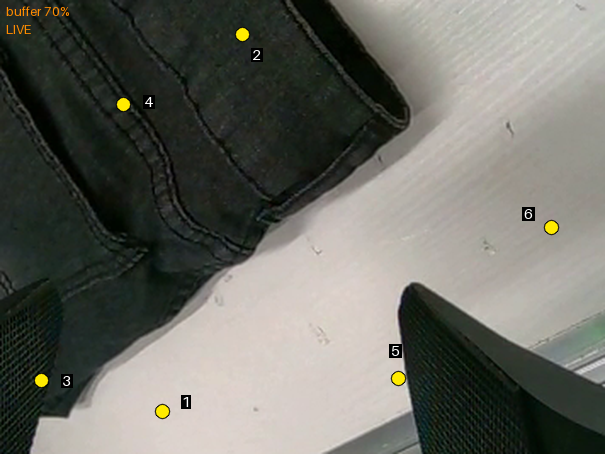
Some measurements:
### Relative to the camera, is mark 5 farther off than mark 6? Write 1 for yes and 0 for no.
1

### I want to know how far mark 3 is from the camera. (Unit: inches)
It's roughly 5.2 inches from the lens.

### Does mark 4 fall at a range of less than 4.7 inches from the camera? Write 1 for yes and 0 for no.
0

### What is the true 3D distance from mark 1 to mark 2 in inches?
Best guess: 9.7 inches.

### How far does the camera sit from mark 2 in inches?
8.7 inches from the camera.

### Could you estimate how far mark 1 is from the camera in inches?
Mark 1 sits about 15.1 inches away.

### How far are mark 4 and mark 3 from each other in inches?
It comes to 5.5 inches.

